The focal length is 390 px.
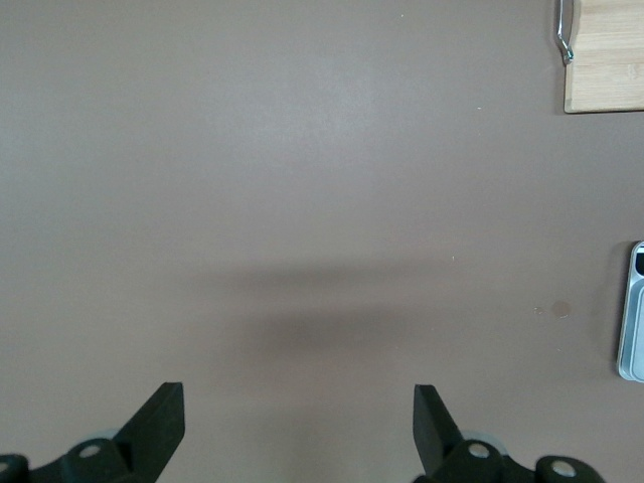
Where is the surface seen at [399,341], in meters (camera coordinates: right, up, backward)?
(0.108, -0.137, -0.560)

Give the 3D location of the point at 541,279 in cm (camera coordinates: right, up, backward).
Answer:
(30.5, -4.7, -54.5)

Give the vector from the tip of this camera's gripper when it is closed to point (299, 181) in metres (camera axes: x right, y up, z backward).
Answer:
(-0.024, 0.148, -0.359)

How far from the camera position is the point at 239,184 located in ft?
1.717

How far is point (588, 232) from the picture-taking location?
1.753 ft

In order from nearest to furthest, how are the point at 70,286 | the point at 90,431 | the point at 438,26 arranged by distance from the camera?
the point at 438,26 → the point at 70,286 → the point at 90,431

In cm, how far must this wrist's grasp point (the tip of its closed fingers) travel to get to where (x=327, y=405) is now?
44.7

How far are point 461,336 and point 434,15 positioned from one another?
431mm

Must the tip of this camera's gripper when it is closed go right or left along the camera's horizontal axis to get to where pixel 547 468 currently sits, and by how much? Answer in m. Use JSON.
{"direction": "right", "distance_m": 0.066}

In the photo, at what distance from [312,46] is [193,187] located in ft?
0.787

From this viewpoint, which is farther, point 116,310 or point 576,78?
point 116,310

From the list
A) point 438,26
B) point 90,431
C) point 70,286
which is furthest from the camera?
point 90,431

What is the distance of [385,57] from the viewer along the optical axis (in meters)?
0.497

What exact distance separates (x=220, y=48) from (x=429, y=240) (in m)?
0.372

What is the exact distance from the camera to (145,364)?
0.566 m

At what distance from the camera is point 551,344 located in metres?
0.561

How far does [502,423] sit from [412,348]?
185mm

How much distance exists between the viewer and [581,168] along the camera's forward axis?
52.0 cm

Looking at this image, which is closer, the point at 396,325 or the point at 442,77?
the point at 442,77

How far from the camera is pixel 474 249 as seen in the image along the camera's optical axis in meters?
0.538

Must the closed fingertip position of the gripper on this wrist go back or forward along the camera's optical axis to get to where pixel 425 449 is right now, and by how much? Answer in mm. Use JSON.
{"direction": "back", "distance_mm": 36}

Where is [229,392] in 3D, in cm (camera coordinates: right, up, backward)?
(-14.0, -21.7, -57.3)

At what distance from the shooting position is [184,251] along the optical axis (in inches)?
21.19

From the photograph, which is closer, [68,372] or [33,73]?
[33,73]

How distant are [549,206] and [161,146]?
530mm

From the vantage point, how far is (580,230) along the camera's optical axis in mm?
534

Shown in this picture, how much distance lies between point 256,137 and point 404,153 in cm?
19.7
